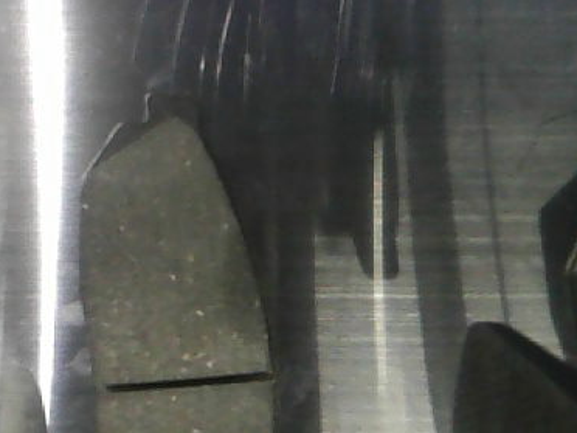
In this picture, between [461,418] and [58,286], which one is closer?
[461,418]

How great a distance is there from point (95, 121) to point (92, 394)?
2.16 inches

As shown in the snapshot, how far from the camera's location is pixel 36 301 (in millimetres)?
151

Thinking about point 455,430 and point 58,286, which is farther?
point 58,286

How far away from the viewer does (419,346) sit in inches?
6.26

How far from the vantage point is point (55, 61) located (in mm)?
156

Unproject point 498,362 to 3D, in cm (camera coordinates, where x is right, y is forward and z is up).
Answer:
(2.9, 11.3, -2.0)

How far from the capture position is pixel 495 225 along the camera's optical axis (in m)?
0.16

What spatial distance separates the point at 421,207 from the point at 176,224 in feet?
0.17

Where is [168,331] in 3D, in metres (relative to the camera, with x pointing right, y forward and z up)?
(-0.023, 0.147, -0.022)

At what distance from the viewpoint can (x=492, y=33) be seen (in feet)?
0.54

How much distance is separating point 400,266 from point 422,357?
1.9 centimetres

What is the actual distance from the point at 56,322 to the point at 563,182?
107 millimetres

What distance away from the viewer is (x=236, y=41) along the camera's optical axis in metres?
0.16

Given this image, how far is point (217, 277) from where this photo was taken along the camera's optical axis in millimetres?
150

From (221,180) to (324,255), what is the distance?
0.03 m

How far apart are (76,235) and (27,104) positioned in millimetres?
29

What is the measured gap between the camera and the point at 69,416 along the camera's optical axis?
150 mm

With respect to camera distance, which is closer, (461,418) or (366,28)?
(461,418)

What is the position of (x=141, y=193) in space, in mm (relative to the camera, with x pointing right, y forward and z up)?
(-29, 151, 5)

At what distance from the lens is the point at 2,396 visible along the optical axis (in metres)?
0.15
